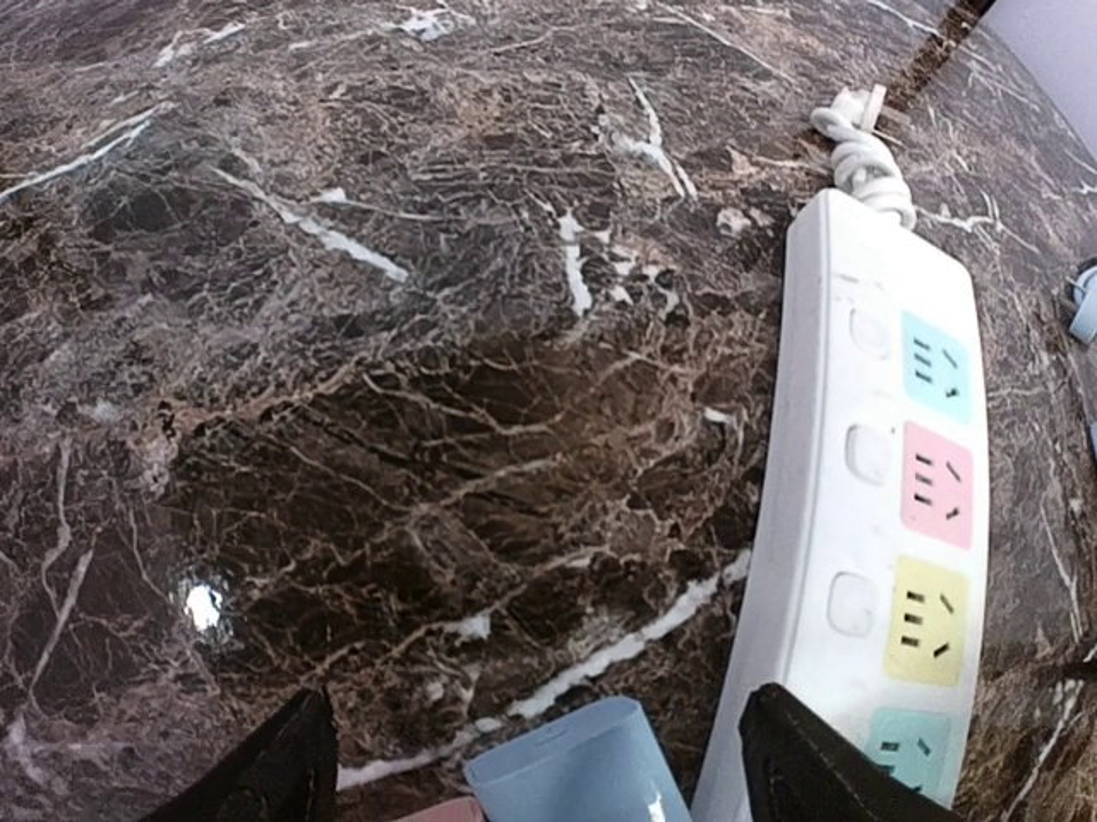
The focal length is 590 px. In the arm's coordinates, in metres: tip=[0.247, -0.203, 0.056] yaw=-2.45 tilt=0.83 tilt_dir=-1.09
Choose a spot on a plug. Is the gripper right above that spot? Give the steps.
Plug: pixel (575, 773)
Spot straight below the gripper: (505, 700)
Gap right in the image ~ 0.011 m
Gap up in the image ~ -0.014 m
Image right, in the arm's axes = (cos(yaw), sin(yaw)) = (cos(-2.45), sin(-2.45)) = (-0.770, -0.638)
Image up, in the arm's axes = (-sin(yaw), cos(yaw)) = (0.638, -0.770)
Move = gap right * image right + gap up * image up = 0.011 * (-0.770, -0.638) + (-0.014) * (0.638, -0.770) = (-0.017, 0.004) m
Target = tip + move = (0.247, -0.203) + (-0.017, 0.004) = (0.230, -0.199) m
Length of the move = sqrt((-0.017)**2 + 0.004**2) = 0.017 m
Lined up (within 0.02 m)? 0.017 < 0.02, so yes
